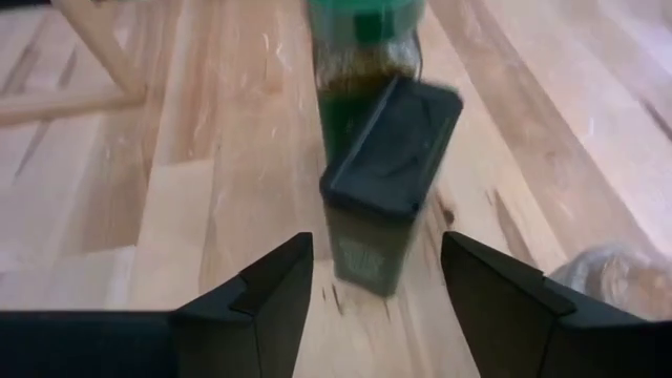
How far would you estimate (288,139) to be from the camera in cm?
22.1

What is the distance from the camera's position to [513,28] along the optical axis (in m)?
0.271

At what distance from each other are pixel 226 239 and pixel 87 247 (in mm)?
78

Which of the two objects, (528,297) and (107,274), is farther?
(107,274)

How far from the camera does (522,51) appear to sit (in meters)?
0.255

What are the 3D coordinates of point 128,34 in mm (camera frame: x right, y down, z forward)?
(-187, -142, 299)

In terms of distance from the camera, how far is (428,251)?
6.86 inches

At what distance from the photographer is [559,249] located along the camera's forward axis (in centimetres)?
17.0

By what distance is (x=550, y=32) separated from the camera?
265mm

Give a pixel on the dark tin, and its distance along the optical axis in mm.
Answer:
(387, 189), 95 mm

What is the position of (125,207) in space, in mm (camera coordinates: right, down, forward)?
(-126, 8, 200)

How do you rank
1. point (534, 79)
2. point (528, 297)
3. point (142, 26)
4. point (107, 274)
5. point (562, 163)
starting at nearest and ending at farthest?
point (528, 297) < point (107, 274) < point (562, 163) < point (534, 79) < point (142, 26)

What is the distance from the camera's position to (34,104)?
0.248 m

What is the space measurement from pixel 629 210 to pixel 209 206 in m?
0.231

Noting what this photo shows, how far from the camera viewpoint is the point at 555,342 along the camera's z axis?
56 mm

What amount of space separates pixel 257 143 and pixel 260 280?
16.2 cm

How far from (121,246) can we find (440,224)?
17.5 centimetres

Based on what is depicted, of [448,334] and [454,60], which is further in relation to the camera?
[454,60]
